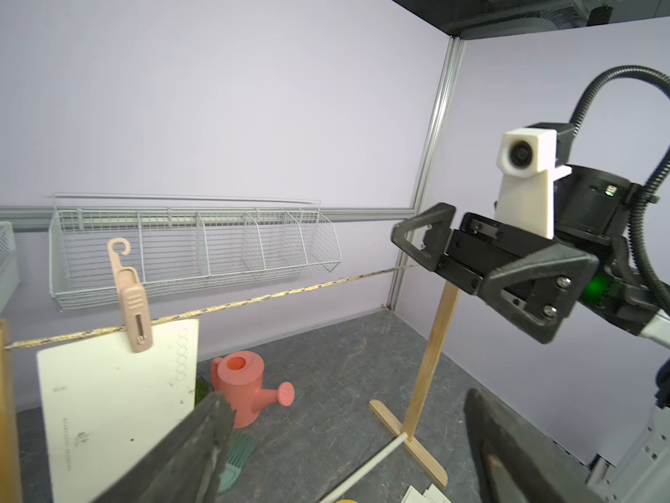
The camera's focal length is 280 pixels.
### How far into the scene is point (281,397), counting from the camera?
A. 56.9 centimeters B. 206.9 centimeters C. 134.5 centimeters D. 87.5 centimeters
A.

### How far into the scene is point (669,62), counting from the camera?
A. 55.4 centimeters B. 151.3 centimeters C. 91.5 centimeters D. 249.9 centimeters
A.

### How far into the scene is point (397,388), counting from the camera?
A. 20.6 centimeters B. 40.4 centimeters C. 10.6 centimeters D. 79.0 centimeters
D.

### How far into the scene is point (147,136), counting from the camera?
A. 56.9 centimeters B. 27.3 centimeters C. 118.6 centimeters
A.

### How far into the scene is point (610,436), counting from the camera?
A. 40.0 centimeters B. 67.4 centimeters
B.

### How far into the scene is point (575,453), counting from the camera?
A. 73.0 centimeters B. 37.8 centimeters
A.

